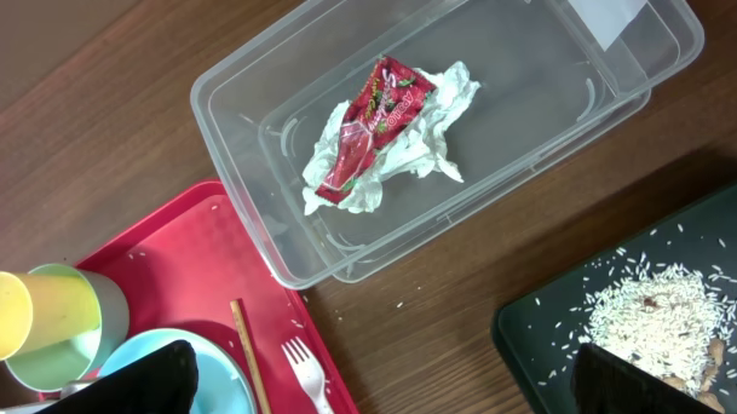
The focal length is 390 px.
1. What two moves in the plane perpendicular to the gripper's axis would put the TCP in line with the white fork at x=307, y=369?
7.1cm to the left, 20.6cm down.
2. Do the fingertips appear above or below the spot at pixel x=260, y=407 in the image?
Above.
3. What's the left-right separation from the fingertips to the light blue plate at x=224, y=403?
15.4cm to the left.
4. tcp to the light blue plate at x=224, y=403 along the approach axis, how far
About 19.3cm.
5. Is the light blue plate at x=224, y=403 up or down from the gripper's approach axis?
Down.
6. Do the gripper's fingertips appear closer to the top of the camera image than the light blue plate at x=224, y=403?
Yes.
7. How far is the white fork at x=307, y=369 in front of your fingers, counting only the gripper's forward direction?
About 19.6cm.
